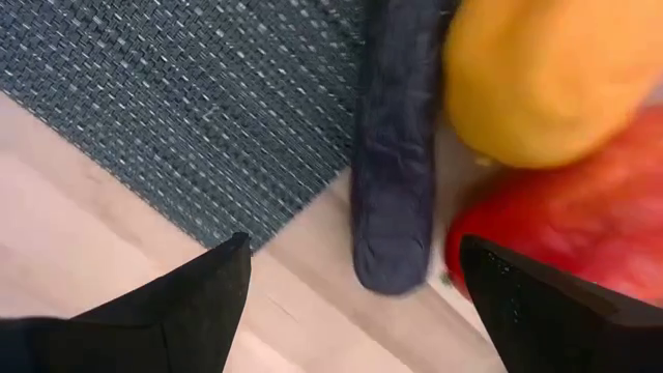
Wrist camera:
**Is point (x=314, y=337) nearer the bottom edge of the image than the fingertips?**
yes

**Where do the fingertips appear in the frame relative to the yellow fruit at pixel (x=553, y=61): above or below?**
below

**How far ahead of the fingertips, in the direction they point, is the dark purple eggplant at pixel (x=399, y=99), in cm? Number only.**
1.8

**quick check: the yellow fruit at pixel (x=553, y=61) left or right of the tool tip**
right

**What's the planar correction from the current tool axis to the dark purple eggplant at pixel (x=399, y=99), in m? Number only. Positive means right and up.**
[0.013, 0.044]

